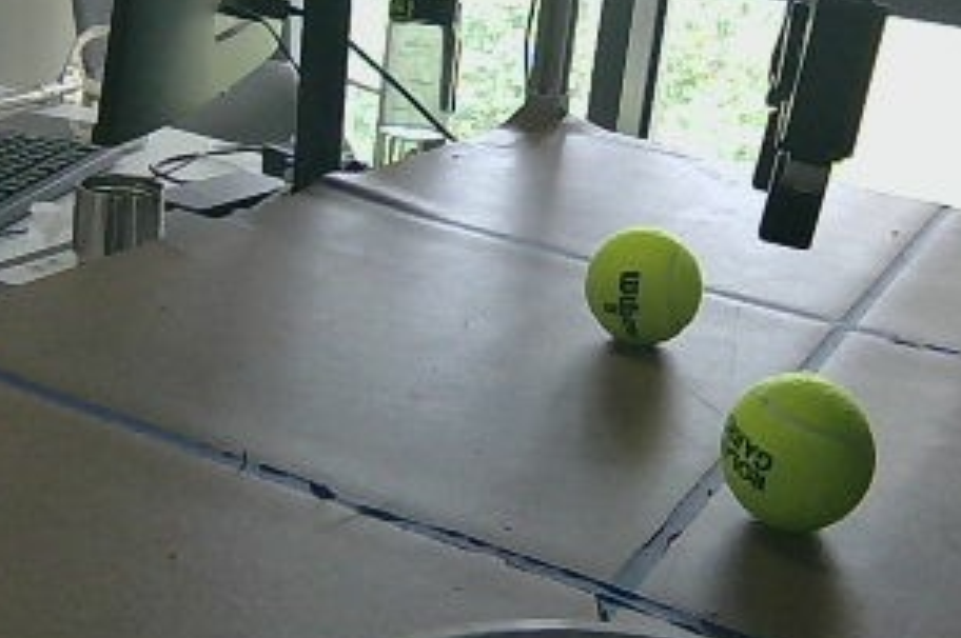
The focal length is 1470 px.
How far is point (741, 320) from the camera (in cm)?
91.6
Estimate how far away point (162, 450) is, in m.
0.64
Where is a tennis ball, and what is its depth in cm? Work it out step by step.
Location: (801, 440)
Edge pixels: (741, 396), (853, 508)
Span in the image = sqrt((853 - 741)^2 + (508 - 396)^2) = 158 px
True span ≈ 6.6 cm
Distance = focal length * true span / span in the image = 1470 * 6.6 / 158 = 61.4 cm
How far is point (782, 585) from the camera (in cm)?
59.7
